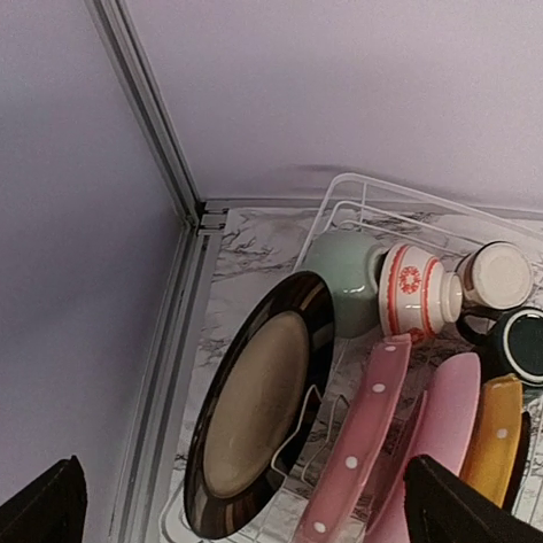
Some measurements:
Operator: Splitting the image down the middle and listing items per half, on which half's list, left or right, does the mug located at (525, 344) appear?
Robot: Right
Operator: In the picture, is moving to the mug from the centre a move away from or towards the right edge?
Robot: Towards
